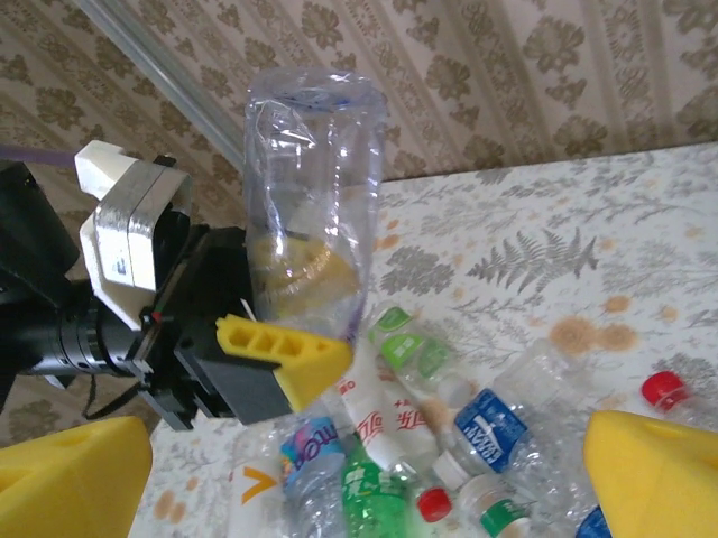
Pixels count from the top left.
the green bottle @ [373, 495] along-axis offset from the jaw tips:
208 mm.
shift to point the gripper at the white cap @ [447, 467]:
Right 77 mm; down 259 mm.
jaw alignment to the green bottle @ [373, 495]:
Right 10 mm; down 292 mm.
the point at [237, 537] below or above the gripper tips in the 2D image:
Below.
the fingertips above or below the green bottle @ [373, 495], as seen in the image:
Above.
